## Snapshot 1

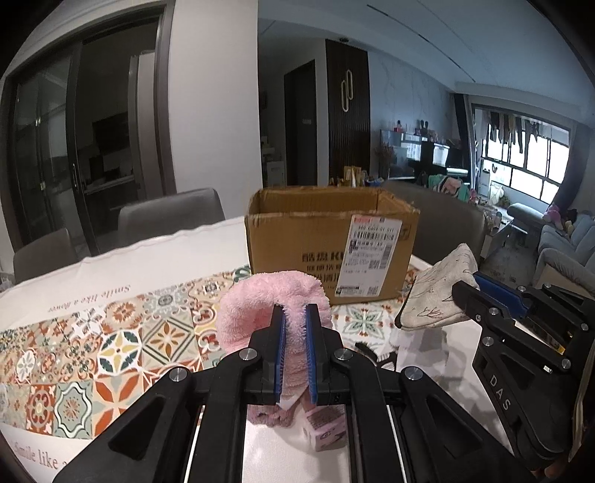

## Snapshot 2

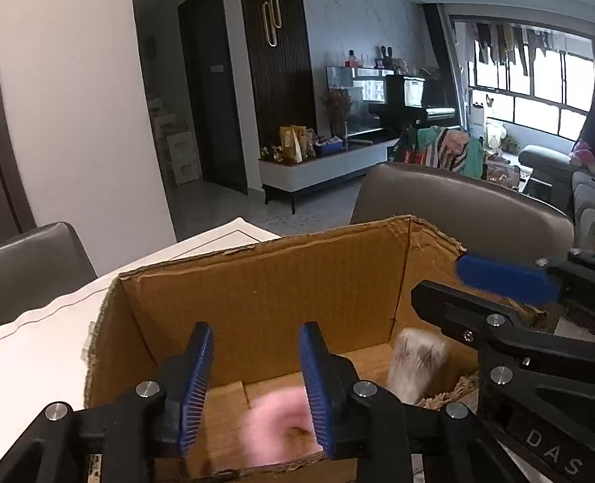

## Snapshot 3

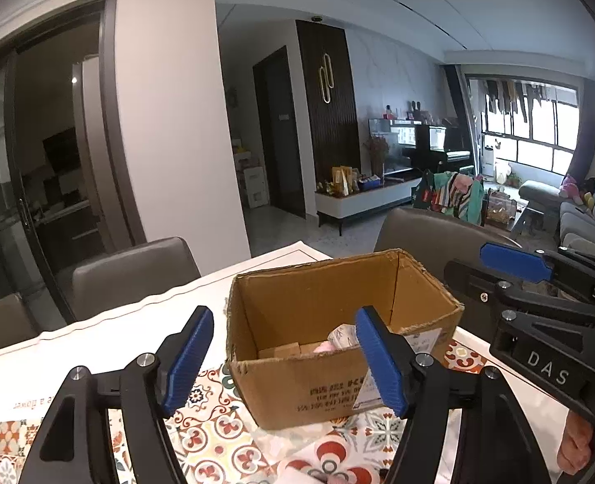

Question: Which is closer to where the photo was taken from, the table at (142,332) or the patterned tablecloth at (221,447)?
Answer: patterned tablecloth

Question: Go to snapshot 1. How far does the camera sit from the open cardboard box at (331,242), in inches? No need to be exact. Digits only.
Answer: 11

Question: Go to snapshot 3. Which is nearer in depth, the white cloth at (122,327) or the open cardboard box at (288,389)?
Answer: open cardboard box

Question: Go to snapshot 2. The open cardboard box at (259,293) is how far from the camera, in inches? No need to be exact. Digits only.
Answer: 9

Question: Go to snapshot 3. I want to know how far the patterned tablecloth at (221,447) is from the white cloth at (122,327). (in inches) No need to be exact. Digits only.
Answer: 14

